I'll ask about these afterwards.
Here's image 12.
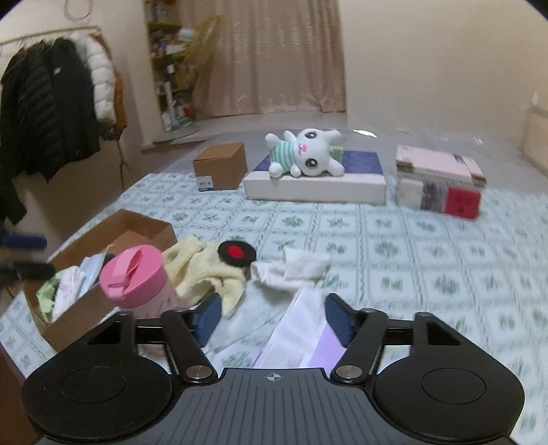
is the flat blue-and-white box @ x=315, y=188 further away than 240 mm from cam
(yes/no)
Yes.
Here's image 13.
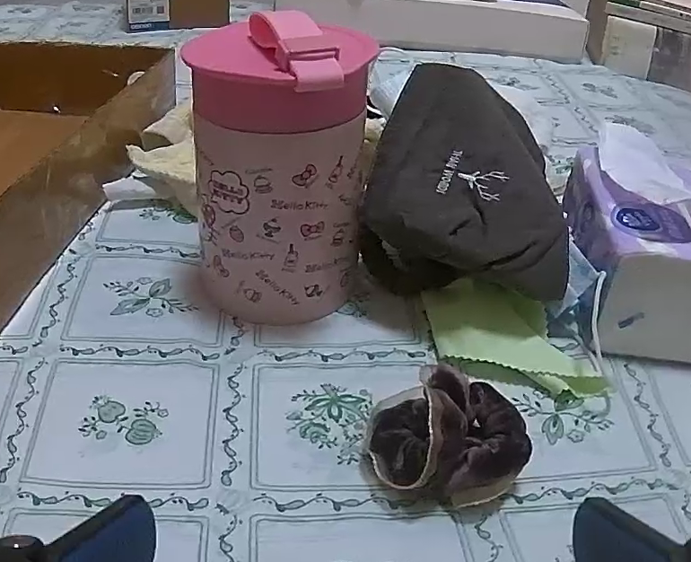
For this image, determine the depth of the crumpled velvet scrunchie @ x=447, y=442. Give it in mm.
About 243 mm.
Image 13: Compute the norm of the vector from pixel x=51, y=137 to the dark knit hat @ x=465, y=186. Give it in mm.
About 333 mm.
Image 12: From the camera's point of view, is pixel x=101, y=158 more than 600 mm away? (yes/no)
Yes.
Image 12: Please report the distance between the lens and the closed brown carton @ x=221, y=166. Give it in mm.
About 694 mm.
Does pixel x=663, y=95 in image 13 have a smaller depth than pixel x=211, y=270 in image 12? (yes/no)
No.
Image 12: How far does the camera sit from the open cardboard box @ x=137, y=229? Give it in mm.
About 565 mm.
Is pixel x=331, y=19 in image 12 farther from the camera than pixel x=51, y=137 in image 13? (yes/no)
Yes.
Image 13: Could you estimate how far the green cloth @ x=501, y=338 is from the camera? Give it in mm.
About 322 mm.
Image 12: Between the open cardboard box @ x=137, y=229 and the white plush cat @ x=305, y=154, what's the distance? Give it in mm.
About 443 mm.
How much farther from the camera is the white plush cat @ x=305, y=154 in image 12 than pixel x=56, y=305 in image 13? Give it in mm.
243 mm.
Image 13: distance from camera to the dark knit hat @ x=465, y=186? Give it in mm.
About 329 mm.
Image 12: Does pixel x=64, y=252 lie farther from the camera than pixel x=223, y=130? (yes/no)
No.
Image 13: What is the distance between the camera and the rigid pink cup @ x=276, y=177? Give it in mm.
About 294 mm.
